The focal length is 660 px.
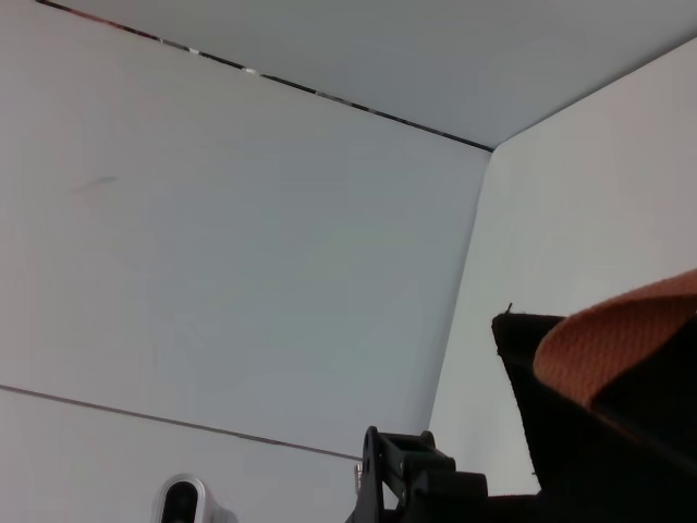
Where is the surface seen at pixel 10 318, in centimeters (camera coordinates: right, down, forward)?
(-35.4, 5.7, 68.3)

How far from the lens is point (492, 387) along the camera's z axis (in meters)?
0.688

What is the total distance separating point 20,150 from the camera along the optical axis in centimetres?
69.2

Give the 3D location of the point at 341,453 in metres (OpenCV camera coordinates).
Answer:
(-0.017, 0.224, 0.776)

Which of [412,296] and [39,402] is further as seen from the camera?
[412,296]

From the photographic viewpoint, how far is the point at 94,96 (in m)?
0.712

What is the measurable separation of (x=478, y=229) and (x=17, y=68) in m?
0.551

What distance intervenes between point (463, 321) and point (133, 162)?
42.3 centimetres

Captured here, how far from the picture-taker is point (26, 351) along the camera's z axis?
26.98 inches

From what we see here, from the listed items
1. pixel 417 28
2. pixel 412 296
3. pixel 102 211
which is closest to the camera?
pixel 417 28

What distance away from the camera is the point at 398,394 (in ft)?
2.637

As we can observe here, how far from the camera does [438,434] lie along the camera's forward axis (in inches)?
30.93

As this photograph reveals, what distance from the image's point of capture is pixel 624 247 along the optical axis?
0.538 metres

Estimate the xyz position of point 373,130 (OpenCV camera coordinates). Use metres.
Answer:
(0.021, -0.161, 0.798)

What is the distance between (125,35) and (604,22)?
0.488 meters

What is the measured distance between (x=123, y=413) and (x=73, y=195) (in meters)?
0.237

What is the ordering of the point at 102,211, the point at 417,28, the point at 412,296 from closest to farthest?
the point at 417,28
the point at 102,211
the point at 412,296

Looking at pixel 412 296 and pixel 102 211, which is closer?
pixel 102 211

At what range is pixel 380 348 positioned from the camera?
80.0cm

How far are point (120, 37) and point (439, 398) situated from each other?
551 millimetres

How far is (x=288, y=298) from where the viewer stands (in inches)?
30.16

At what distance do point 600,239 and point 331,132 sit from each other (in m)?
0.346

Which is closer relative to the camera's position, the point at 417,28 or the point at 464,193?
the point at 417,28
